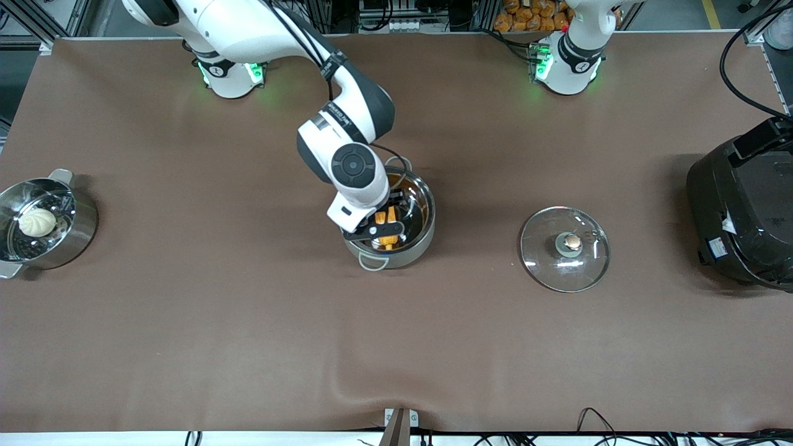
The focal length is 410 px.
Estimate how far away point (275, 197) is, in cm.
116.3
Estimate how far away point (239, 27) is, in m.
0.609
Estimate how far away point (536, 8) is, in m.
2.099
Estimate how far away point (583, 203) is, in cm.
113.4
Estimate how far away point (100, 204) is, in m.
1.166
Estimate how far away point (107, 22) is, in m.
2.441
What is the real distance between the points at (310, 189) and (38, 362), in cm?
79.6
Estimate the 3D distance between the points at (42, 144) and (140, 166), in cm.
33.0
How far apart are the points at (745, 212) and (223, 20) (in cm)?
112.1
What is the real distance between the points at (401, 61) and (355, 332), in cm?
84.7
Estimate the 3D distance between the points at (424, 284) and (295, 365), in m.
0.380
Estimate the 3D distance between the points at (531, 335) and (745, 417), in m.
0.499
